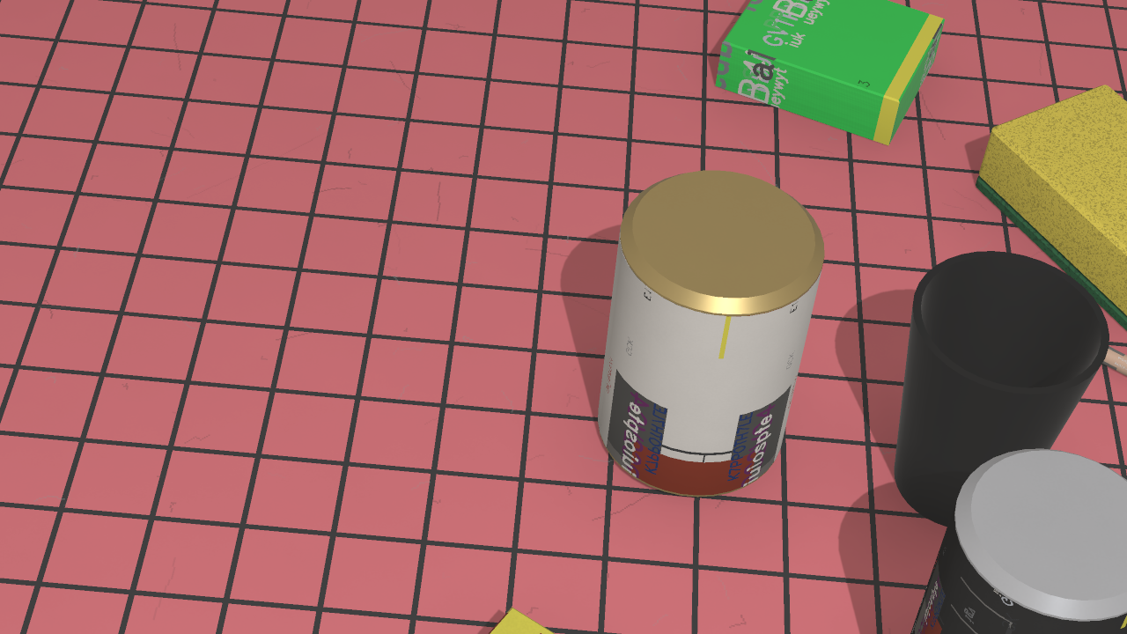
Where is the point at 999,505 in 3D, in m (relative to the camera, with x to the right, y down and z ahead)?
(0.135, 0.059, 0.599)

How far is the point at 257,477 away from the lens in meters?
0.74

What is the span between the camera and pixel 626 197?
865mm

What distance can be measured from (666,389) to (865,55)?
0.27m

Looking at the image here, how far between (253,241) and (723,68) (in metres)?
0.24

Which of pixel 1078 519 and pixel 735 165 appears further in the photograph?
pixel 735 165

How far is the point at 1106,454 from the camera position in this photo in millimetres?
779

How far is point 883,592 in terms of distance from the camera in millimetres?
724

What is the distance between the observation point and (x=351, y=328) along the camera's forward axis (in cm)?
79.9

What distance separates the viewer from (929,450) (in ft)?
2.36

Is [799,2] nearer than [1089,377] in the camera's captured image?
No

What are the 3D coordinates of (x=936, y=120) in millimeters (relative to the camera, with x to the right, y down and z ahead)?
(177, -93, 916)

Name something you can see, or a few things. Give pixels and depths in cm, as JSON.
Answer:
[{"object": "box", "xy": [832, 60], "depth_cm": 89.8}, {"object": "can", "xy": [706, 330], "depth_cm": 67.8}]

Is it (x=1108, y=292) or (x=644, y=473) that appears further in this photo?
(x=1108, y=292)

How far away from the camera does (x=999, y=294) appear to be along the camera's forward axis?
0.73 m

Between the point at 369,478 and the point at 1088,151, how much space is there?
35.2 centimetres

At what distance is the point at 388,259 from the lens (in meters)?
0.83

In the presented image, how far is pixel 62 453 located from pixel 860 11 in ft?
1.41
